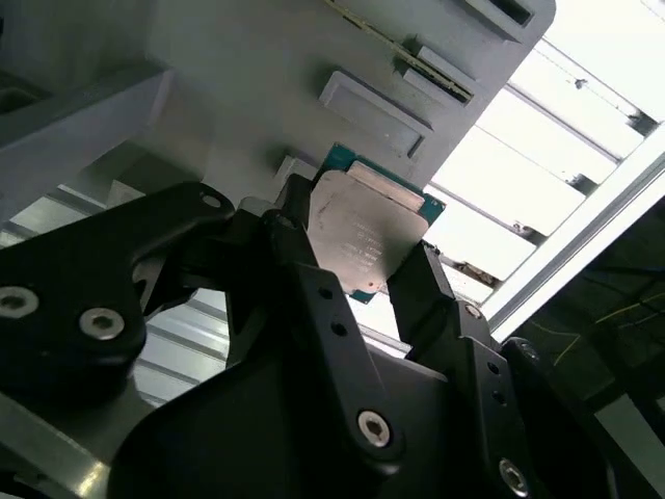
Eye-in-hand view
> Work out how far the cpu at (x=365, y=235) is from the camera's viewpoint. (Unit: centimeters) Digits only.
14.9
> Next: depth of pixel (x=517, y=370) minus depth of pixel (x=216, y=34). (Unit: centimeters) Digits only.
-8.4
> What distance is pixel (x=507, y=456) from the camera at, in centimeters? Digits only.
7.1
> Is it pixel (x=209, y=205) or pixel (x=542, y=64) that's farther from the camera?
pixel (x=542, y=64)
